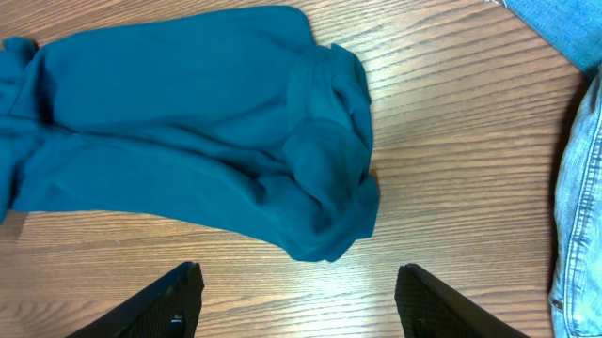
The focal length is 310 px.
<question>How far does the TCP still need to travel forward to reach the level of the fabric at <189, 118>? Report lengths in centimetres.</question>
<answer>27.0 cm</answer>
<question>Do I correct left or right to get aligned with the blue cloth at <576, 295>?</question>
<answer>Right</answer>
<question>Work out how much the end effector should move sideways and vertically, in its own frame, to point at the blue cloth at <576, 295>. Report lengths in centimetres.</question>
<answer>25.3 cm right, 15.1 cm down</answer>
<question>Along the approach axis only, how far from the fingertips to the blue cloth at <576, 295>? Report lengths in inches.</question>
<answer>5.3 in</answer>
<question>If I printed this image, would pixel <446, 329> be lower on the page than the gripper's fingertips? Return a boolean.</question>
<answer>True</answer>
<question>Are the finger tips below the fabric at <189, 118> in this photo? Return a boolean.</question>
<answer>True</answer>
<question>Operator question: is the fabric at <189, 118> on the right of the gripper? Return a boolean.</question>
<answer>False</answer>
